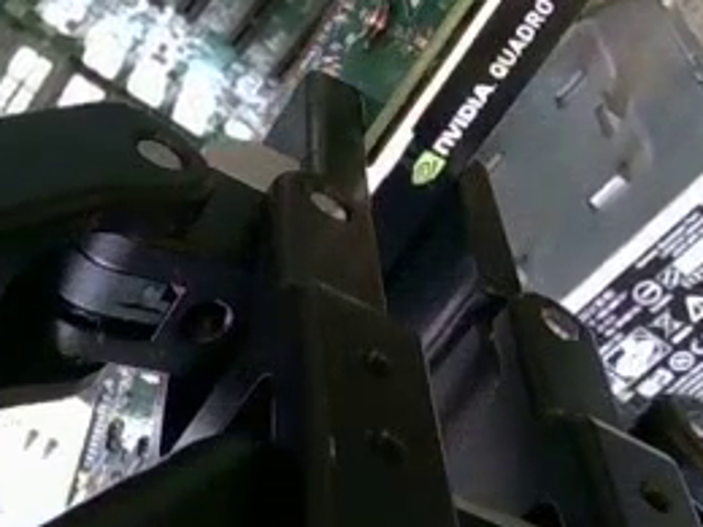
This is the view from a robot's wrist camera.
which farther the spot at (x=131, y=344) or the spot at (x=390, y=266) = The spot at (x=390, y=266)
proximity winner the spot at (x=442, y=1) vs the spot at (x=644, y=49) = The spot at (x=442, y=1)
closest between the gpu @ (x=520, y=39) and the spot at (x=639, y=168) = The gpu @ (x=520, y=39)
the spot at (x=644, y=493) distance from viewpoint = 93 mm
depth at the spot at (x=323, y=171) = 122 mm
